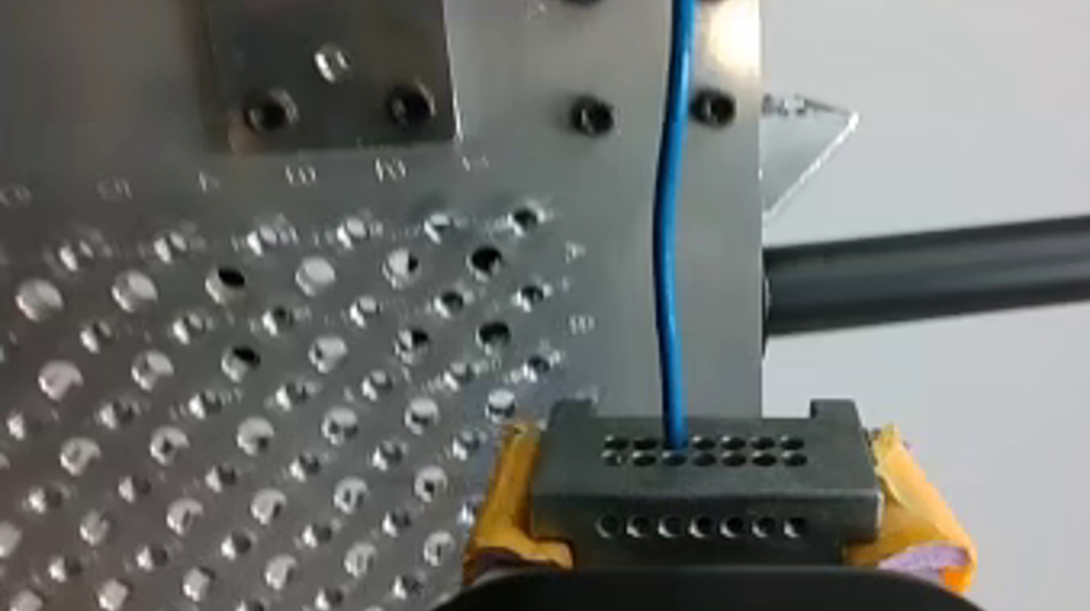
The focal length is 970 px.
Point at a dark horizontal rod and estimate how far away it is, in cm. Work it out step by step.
Position in the image: (1065, 258)
Opposite edges: (1061, 218), (1070, 301)
Size in pixels = √((1070 − 1061)² + (301 − 218)²) = 83 px
Actual size ≈ 2.8 cm
Depth = focal length × actual size ÷ size in pixels = 970 × 2.8 ÷ 83 = 32.7 cm
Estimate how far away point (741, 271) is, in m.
0.258
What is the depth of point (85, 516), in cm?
23.9
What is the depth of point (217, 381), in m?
0.236
